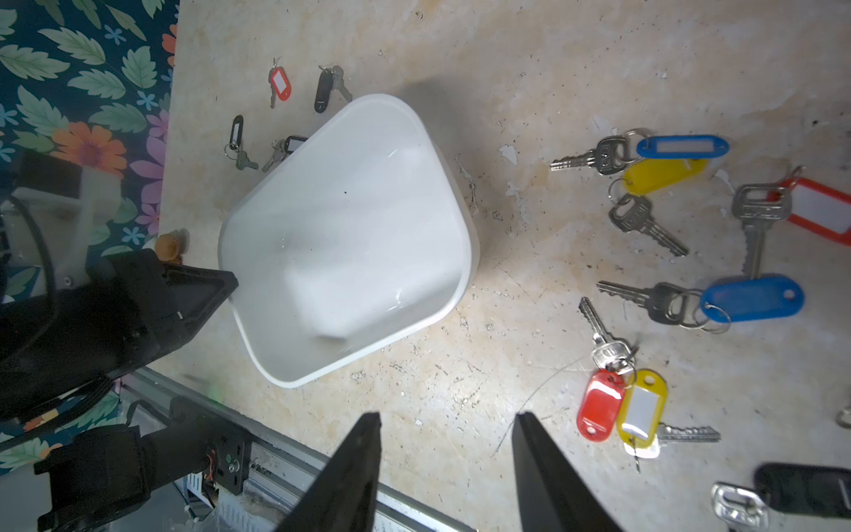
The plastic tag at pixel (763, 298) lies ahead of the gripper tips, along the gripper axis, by 3.3 inches.
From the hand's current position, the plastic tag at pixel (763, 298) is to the right.
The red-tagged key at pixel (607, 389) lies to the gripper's right.
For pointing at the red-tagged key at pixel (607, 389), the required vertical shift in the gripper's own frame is down.
